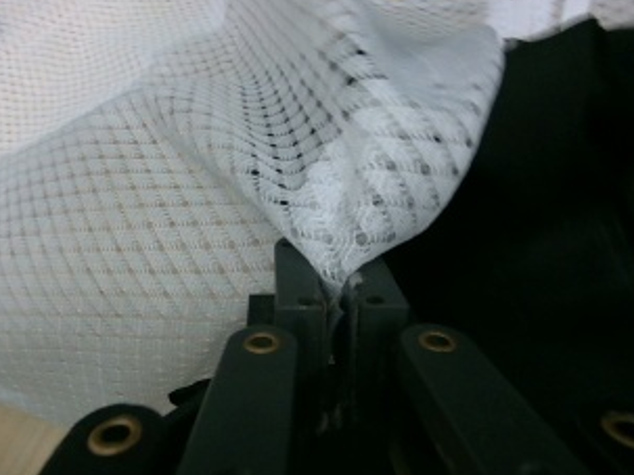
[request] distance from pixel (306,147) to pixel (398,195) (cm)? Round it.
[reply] 3 centimetres
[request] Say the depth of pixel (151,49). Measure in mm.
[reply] 296 millimetres
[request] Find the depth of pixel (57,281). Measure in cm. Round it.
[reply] 14 centimetres
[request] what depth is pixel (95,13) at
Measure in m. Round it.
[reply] 0.31 metres
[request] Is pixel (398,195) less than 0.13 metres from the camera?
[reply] yes
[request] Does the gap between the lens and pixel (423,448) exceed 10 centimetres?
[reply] no
